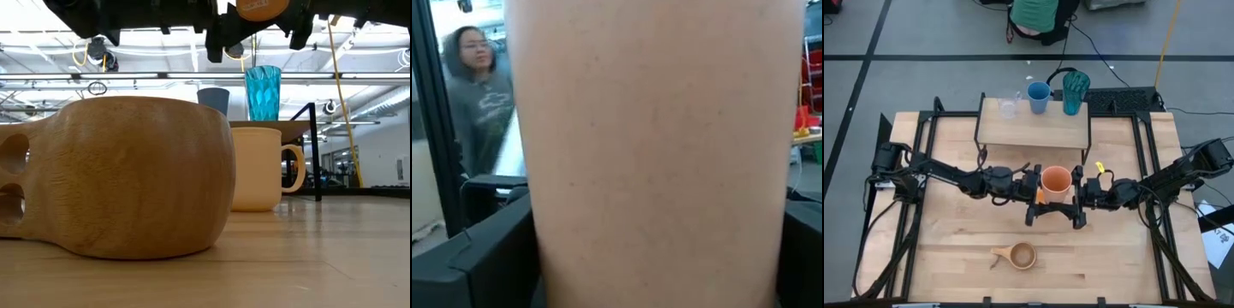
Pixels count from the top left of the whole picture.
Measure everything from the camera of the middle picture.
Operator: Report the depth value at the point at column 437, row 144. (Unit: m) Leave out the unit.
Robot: 0.560
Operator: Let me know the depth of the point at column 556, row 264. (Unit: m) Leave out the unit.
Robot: 0.077
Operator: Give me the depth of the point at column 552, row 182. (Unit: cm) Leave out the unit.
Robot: 7.1
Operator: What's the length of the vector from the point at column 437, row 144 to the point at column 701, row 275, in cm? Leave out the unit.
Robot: 58.5
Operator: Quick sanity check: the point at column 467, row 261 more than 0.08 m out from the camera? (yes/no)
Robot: no
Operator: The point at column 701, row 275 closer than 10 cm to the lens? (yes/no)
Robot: yes
